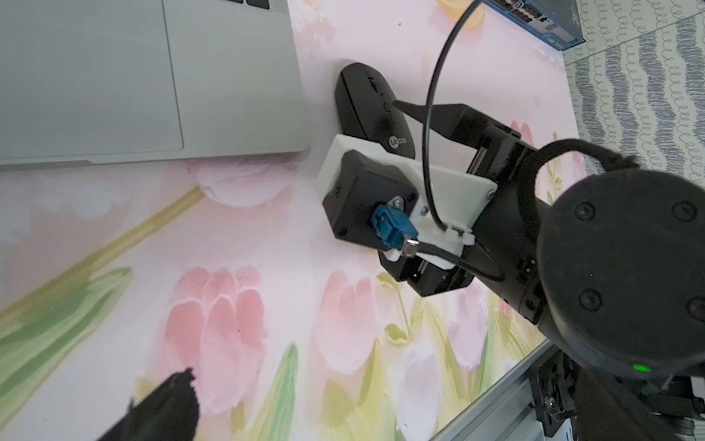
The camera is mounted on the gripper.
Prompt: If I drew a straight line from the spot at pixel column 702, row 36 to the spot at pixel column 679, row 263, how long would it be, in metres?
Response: 0.732

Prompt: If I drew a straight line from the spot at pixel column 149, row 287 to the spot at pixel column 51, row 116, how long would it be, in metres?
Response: 0.087

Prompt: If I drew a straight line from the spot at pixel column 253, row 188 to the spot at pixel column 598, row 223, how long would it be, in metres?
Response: 0.194

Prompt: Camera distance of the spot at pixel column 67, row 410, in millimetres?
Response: 192

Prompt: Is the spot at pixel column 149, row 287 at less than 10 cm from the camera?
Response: no

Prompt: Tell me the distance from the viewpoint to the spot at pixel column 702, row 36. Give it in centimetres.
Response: 57.6

